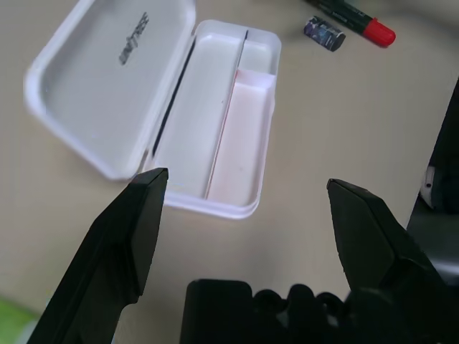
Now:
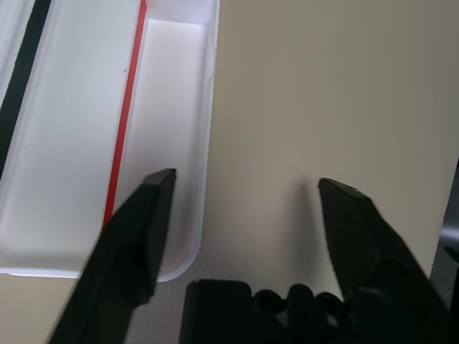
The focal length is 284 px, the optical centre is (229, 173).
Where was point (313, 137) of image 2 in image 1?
[328, 156]
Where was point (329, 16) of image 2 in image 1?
[341, 91]
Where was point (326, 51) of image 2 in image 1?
[339, 110]
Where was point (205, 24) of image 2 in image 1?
[267, 88]
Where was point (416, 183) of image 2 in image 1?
[393, 190]
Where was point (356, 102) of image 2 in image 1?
[356, 140]
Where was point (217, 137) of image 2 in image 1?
[271, 150]
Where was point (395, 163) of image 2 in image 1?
[380, 177]
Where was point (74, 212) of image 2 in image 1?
[189, 179]
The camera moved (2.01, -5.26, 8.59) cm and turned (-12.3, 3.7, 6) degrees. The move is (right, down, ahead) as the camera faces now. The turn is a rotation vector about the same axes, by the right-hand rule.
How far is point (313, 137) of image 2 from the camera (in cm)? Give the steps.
Match in image 1: (328, 156)
Lens distortion: small
Without the rotation = (328, 156) rotated by (12.3, -3.7, -6) degrees = (306, 84)
Shift in y = 84 - 137 = -53 px
Pixels from centre = 84 - 173 = -89 px
Depth = (focal length * move down - pixels from centre * move ahead) / shift = (284 * (-5.26) - (-89) * 8.59) / (-53) = (-1493.84 - (-764.51)) / (-53) = -729.33 / (-53) = 13.8 cm
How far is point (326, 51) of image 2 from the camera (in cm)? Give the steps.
Match in image 1: (339, 110)
Lens distortion: small
Without the rotation = (339, 110) rotated by (12.3, -3.7, -6) degrees = (315, 33)
Shift in y = 33 - 51 = -18 px
Pixels from centre = 33 - 173 = -140 px
Depth = (focal length * move down - pixels from centre * move ahead) / shift = (284 * (-5.26) - (-140) * 8.59) / (-18) = (-1493.84 - (-1202.6)) / (-18) = -291.24 / (-18) = 16.2 cm
